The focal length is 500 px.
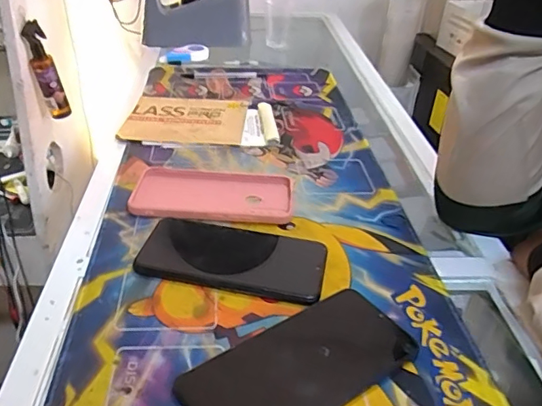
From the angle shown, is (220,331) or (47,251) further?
(47,251)

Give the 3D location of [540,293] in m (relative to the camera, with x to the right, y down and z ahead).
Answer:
(0.195, 0.065, 0.379)

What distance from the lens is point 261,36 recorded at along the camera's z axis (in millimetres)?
1132

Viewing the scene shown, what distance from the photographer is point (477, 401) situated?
1.106 ft

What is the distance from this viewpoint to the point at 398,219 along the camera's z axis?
0.504 m

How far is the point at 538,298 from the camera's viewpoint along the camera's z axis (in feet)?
1.238

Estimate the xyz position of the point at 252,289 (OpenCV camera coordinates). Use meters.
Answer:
(-0.015, 0.071, 0.410)

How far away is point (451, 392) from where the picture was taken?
34.2 cm

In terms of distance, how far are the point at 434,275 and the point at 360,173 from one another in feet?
0.581

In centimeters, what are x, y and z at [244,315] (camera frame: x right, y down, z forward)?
(-2.1, 8.7, 38.8)

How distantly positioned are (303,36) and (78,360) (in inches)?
36.95

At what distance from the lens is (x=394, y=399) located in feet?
1.104

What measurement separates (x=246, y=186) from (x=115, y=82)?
812 mm

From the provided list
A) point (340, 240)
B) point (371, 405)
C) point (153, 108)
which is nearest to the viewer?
point (371, 405)

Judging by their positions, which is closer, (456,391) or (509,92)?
(456,391)

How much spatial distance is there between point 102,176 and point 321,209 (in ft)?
3.022

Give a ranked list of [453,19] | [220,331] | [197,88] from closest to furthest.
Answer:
1. [220,331]
2. [197,88]
3. [453,19]

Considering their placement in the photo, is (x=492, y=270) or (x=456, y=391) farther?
(x=492, y=270)

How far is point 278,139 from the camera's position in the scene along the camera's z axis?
0.624 meters

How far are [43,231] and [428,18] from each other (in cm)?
94.4

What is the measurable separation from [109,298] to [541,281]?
32.7 cm

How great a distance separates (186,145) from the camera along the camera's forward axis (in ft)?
2.008

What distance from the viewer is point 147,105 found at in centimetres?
68.9
